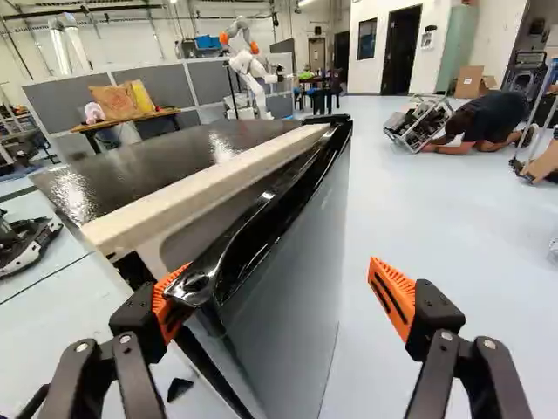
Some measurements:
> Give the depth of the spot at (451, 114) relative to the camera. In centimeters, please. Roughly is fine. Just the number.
208
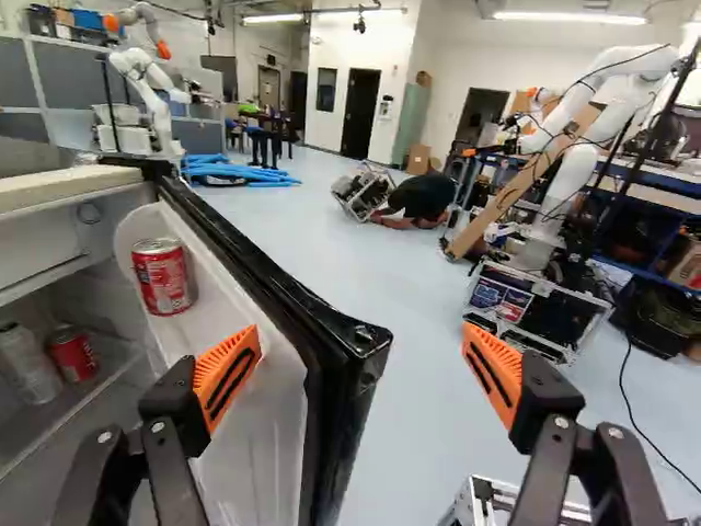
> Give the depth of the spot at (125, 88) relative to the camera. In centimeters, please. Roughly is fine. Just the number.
207
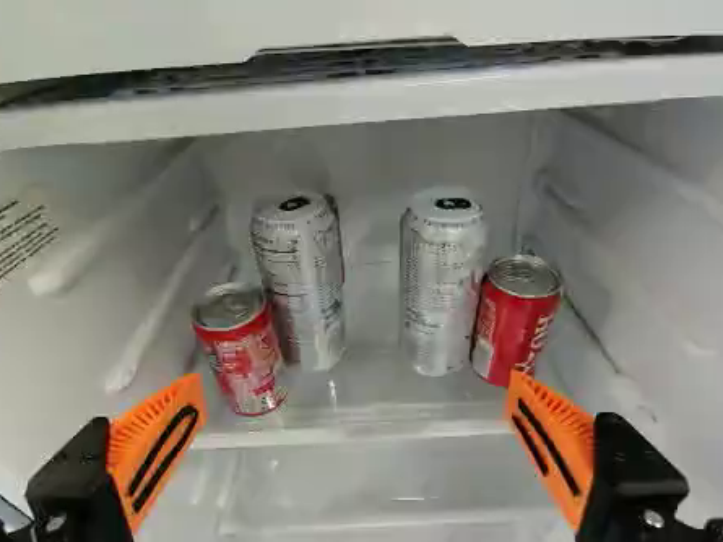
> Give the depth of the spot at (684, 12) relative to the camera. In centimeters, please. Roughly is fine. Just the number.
16
